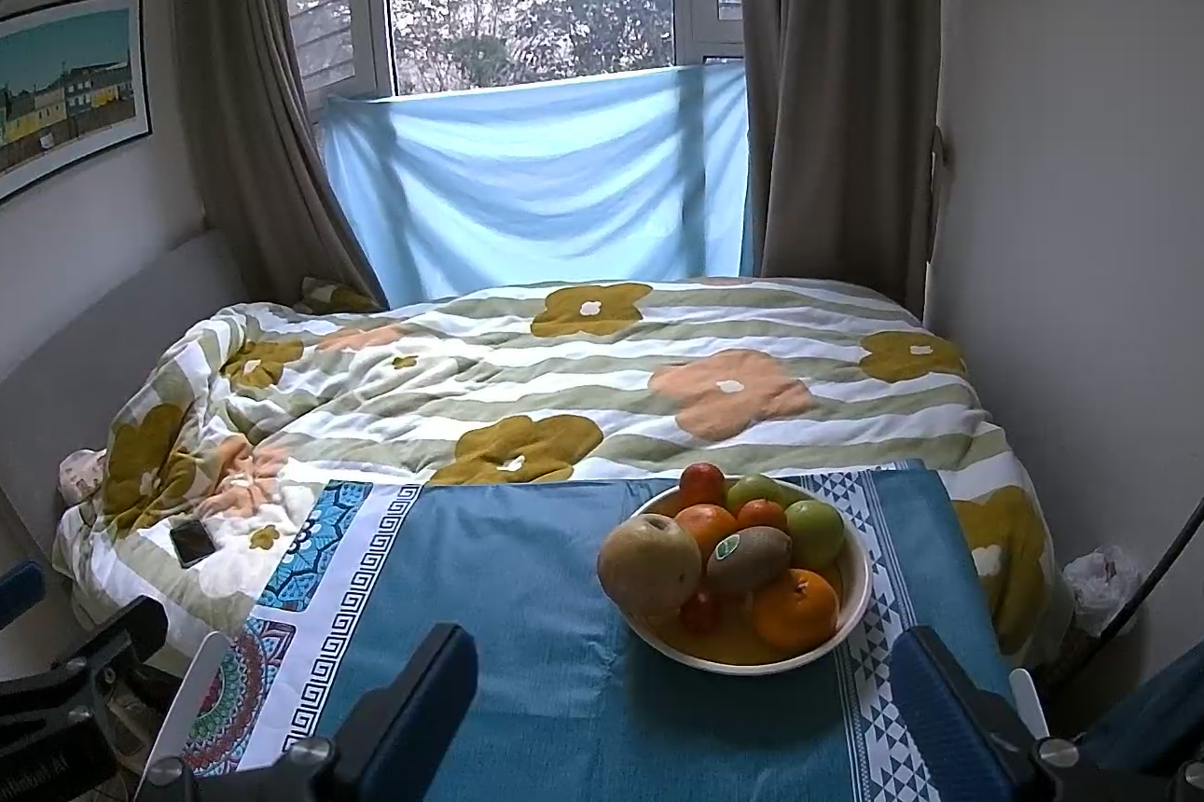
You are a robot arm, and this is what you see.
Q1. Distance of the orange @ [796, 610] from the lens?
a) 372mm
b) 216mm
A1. a

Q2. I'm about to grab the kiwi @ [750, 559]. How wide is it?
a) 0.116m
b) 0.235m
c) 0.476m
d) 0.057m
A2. d

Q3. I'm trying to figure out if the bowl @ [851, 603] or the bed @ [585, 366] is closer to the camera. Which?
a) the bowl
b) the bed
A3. a

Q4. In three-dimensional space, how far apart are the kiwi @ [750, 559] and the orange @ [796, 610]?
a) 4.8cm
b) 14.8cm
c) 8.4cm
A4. a

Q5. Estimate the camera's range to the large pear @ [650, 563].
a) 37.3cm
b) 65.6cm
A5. a

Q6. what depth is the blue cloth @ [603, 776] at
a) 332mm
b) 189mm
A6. a

